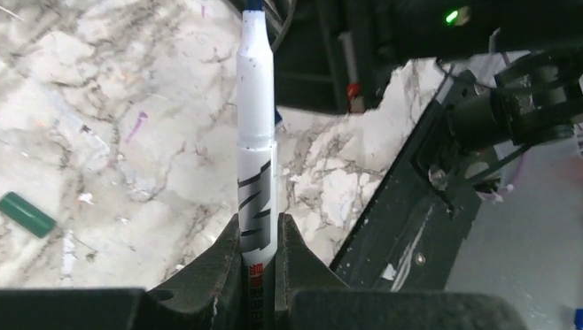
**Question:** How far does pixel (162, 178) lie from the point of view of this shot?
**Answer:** About 274 mm.

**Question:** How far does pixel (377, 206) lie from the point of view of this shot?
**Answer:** About 382 mm.

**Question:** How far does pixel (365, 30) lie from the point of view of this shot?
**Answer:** About 191 mm.

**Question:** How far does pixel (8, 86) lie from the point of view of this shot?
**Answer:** About 235 mm.

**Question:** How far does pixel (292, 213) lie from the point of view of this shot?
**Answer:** About 327 mm.

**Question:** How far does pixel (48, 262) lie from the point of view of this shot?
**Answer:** About 224 mm.

